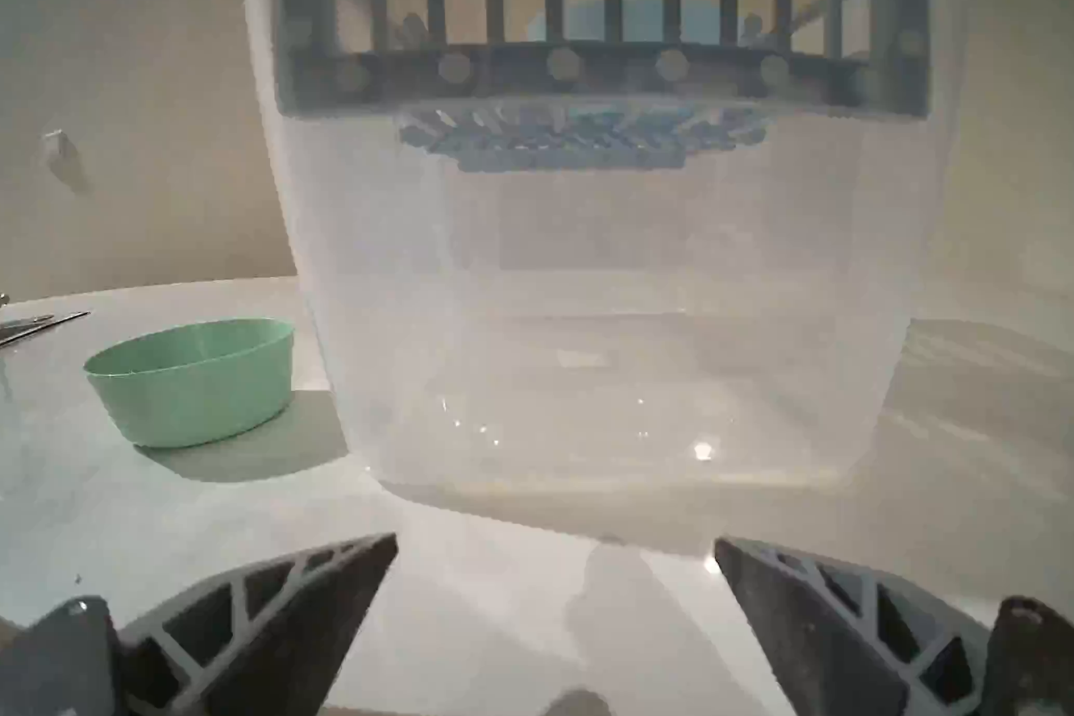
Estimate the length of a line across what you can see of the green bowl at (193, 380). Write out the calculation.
Actual size ≈ 9.9 cm
Edge pixels: (105, 407), (292, 359)
Size in the image = √((292 − 105)² + (407 − 359)²) = 193 px
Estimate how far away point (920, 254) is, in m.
0.173
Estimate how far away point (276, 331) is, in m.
0.312
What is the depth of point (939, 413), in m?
0.276
